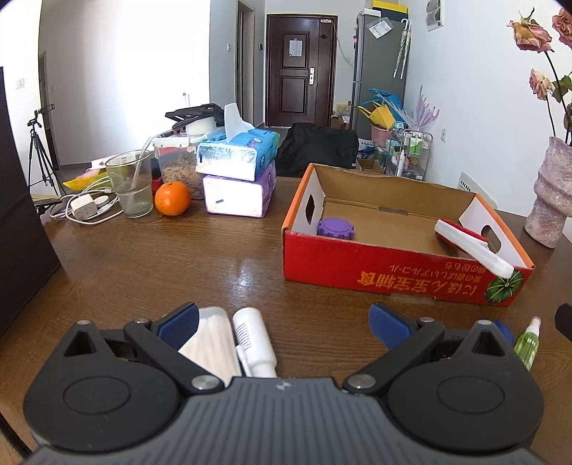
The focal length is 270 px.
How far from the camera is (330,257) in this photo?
0.274 m

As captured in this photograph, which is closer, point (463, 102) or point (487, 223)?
point (487, 223)

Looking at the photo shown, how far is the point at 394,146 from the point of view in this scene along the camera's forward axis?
6.257ft

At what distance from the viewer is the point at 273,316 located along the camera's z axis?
10.52 inches

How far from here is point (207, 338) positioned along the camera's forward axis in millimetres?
199

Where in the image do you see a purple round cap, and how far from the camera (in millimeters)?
(336,227), 372 millimeters

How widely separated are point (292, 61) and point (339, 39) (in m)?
0.871

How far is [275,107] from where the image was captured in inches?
164.66

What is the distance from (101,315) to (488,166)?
57.71 inches

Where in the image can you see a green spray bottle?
(528,343)

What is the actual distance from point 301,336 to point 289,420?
209 mm

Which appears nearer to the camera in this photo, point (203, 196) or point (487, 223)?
point (487, 223)

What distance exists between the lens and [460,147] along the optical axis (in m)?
1.257

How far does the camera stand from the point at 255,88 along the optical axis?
11.783 feet

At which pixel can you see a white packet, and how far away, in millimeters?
(213,340), 199 millimeters

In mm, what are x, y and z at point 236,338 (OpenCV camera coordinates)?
(-44, 91, 229)

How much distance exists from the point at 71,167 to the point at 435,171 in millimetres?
4395

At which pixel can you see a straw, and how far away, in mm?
[137, 168], 381 mm

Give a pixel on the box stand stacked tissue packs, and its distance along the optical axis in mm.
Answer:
[238, 175], 391 mm

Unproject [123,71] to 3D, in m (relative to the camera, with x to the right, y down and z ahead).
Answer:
(-1.770, -1.838, 2.102)

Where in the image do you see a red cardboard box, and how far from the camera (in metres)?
(386, 268), 0.266 metres

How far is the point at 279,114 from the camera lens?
4248mm

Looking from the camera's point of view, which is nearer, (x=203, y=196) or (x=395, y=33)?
(x=203, y=196)
